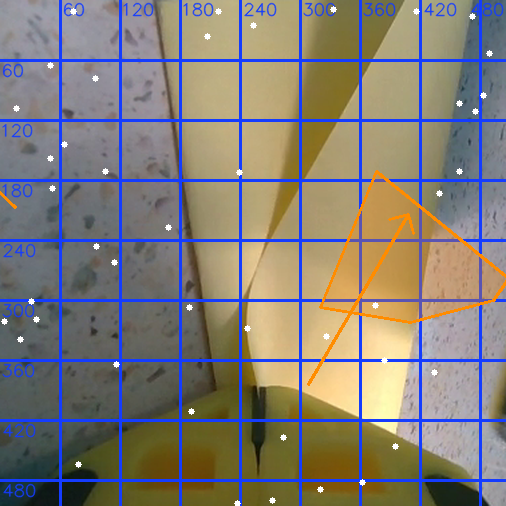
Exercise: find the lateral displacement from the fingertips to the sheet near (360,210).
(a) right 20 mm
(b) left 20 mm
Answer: (a)
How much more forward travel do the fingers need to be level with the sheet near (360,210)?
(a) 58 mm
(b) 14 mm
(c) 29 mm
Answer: (c)
